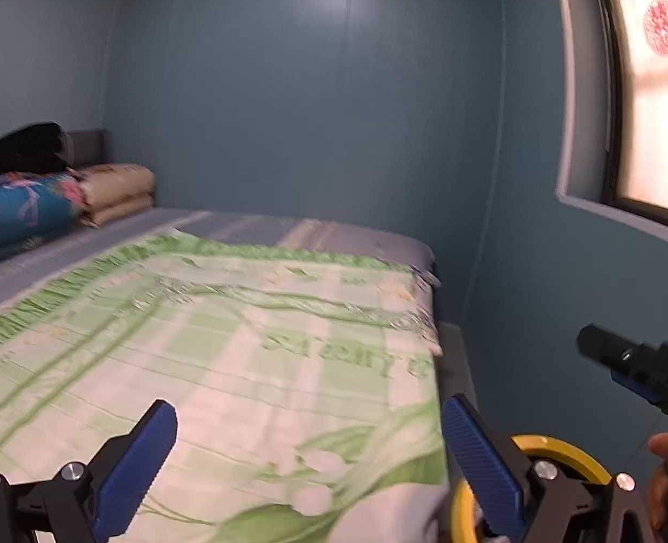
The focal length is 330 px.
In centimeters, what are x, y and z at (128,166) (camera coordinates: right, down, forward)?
(-130.6, -72.4, 177.7)

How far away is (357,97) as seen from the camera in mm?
1613

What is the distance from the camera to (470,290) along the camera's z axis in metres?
1.77

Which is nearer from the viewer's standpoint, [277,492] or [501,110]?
[277,492]

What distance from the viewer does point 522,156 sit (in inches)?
45.95

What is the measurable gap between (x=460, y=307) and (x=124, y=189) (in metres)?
2.10

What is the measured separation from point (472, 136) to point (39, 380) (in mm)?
1930

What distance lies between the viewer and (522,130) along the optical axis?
118.0 centimetres

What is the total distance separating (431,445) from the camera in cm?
43.6

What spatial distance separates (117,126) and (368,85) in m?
1.81

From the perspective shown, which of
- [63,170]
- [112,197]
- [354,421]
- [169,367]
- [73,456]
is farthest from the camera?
[112,197]

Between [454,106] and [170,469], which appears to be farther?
[454,106]

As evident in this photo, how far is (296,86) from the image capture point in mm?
1653

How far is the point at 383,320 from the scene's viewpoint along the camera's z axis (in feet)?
2.53

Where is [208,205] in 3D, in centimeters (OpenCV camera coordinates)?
(-78.5, -43.2, 197.4)

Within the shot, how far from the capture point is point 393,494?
33.9 centimetres

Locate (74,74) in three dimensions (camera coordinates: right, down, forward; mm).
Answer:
(-1803, -1519, 1519)

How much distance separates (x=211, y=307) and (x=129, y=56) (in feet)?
7.69

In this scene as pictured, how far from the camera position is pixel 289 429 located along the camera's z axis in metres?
0.44

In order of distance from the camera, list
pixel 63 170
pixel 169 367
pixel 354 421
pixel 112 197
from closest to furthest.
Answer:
pixel 354 421
pixel 169 367
pixel 63 170
pixel 112 197

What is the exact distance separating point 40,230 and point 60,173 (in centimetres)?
33.8

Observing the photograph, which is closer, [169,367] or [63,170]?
[169,367]

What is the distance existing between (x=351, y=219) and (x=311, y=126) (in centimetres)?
56.6
